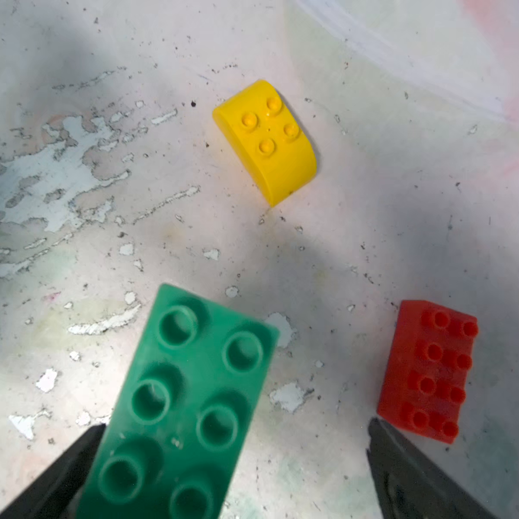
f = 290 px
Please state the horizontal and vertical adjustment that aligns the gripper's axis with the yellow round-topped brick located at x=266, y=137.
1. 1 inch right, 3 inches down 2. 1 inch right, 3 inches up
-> 2
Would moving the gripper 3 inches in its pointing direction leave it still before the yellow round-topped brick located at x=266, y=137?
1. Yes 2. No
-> 1
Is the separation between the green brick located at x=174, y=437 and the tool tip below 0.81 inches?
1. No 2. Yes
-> 1
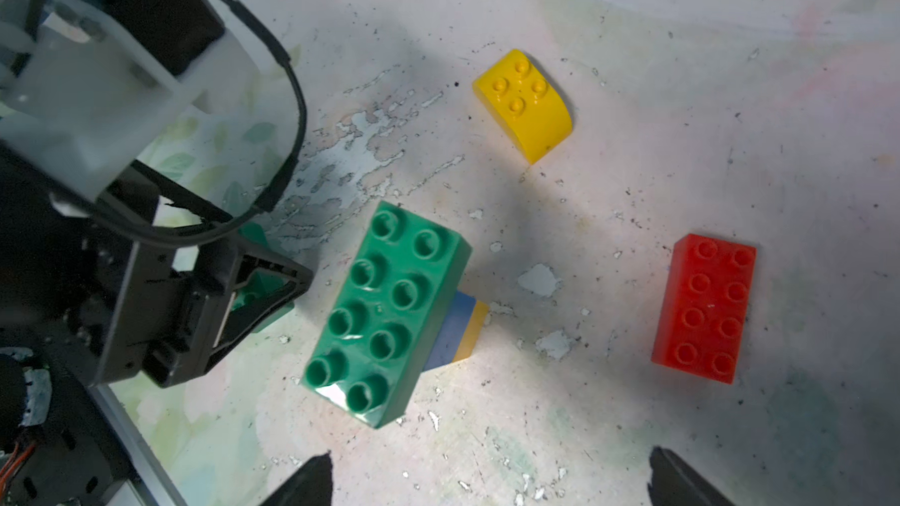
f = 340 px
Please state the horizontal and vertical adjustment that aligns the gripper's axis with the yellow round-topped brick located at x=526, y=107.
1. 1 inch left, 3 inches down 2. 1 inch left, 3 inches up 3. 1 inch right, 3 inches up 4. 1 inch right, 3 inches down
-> 3
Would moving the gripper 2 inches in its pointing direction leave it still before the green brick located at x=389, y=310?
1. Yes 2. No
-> 2
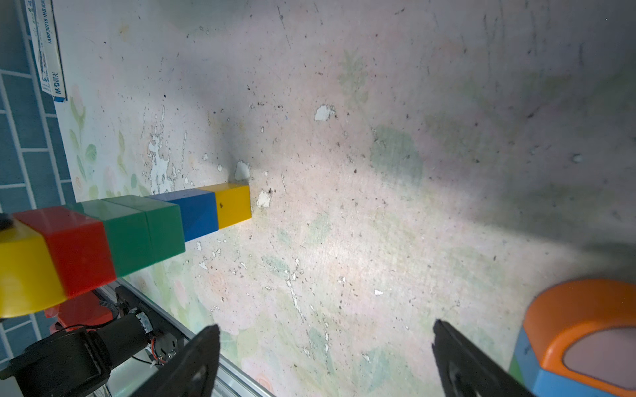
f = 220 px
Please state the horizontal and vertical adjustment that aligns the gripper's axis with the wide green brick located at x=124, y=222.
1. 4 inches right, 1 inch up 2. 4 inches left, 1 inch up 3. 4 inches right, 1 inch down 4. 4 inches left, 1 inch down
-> 2
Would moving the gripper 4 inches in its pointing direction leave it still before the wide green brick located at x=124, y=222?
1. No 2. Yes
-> 1
